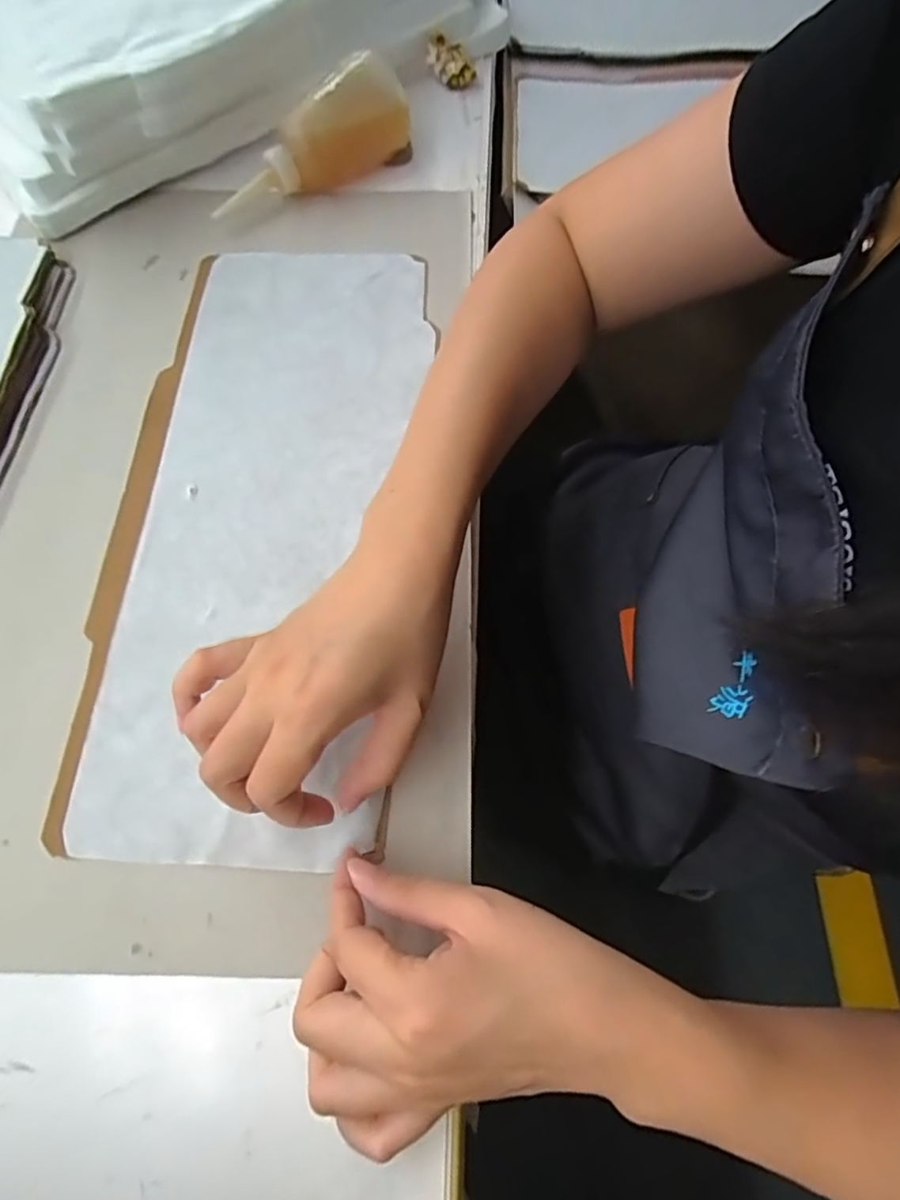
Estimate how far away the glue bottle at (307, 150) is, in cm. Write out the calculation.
Opposite edges: (212, 218), (389, 65)
True span: about 18.4 cm
Apparent span = sqrt((389 - 212)^2 + (218 - 65)^2) = 234 px
Focal length: about 590 px
Depth = focal length * true span / apparent span = 590 * 18.4 / 234 = 46.4 cm
